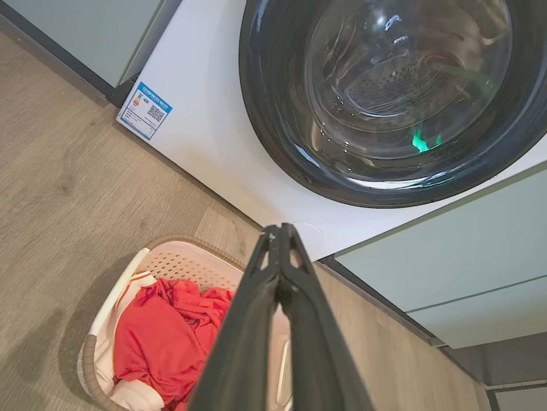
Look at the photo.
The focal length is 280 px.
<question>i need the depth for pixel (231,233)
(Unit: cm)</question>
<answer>68.1 centimetres</answer>
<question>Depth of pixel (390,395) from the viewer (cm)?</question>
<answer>83.6 centimetres</answer>
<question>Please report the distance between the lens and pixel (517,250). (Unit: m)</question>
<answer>0.666 metres</answer>
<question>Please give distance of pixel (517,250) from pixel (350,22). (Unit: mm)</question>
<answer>695 millimetres</answer>
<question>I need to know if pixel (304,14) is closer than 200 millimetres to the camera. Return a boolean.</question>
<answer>false</answer>
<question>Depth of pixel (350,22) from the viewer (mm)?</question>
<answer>383 millimetres</answer>
